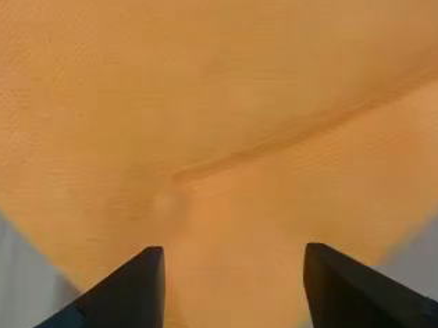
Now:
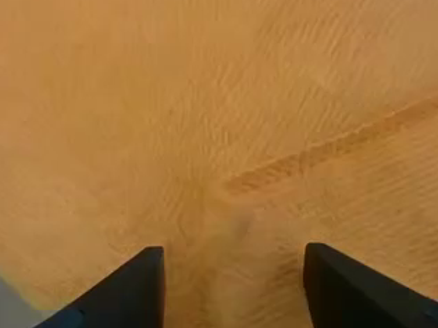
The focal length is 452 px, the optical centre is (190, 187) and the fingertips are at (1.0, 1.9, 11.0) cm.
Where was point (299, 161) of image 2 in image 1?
[224, 163]
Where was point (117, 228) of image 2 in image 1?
[96, 209]
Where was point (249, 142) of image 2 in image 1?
[191, 147]
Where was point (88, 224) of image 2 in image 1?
[76, 205]
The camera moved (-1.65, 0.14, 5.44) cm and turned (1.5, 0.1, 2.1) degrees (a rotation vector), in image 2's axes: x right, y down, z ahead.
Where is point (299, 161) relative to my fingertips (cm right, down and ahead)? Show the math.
In image 1: (224, 163)
Lens distortion: small
Without the rotation = (224, 163) rotated by (-1.5, -0.1, -2.1) degrees = (222, 174)
Disparity in x = 222 − 299 = -77 px
Pixels from centre = 222 − 190 = 32 px
Depth = (focal length × move right − pixels from centre × move ahead) ÷ disparity = (452 × (-1.65) − 32 × 5.44) ÷ (-77) = (-745.8 − 174.08) ÷ (-77) = -919.88 ÷ (-77) = 11.9 cm
Right of the camera = (x − centre x) × depth ÷ focal length = (299 − 190) × 11.9 ÷ 452 = 2.9 cm
Down from the camera = (y − centre y) × depth ÷ focal length = (161 − 187) × 11.9 ÷ 452 = -0.7 cm
From the fingertips = (right, down, depth) − fingertips = (2.9, -0.7, 11.9) − (1.0, 1.9, 11.0) = (1.9, -2.6, 0.9) cm
Would closing now pinch that exact spot? no
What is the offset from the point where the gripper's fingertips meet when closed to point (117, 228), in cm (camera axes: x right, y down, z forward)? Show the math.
In image 1: (96, 209)
Lens distortion: small
Without the rotation = (96, 209) rotated by (-1.5, -0.1, -2.1) degrees = (96, 224)
Disparity in x = 96 − 117 = -21 px
Pixels from centre = 96 − 190 = -94 px
Depth = (focal length × move right − pixels from centre × move ahead) ÷ disparity = (452 × (-1.65) − (-94) × 5.44) ÷ (-21) = (-745.8 − (-511.36)) ÷ (-21) = -234.44 ÷ (-21) = 11.2 cm
Right of the camera = (x − centre x) × depth ÷ focal length = (117 − 190) × 11.2 ÷ 452 = -1.8 cm
Down from the camera = (y − centre y) × depth ÷ focal length = (228 − 187) × 11.2 ÷ 452 = 1.0 cm
From the fingertips = (right, down, depth) − fingertips = (-1.8, 1.0, 11.2) − (1.0, 1.9, 11.0) = (-2.8, -0.9, 0.2) cm
Would closing now pinch that exact spot? maybe
